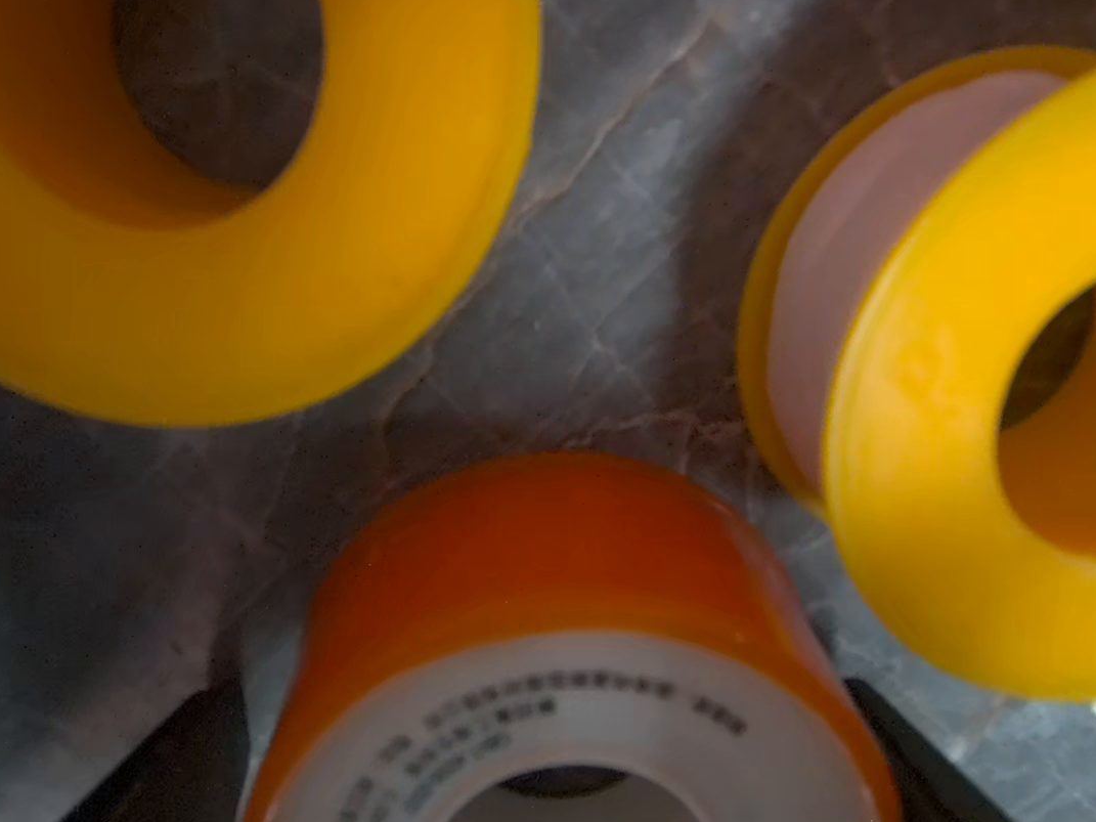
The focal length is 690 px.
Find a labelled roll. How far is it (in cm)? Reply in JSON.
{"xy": [633, 672], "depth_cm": 6.3}
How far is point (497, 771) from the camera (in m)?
0.066
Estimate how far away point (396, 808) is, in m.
0.067
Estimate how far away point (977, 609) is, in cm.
6.5
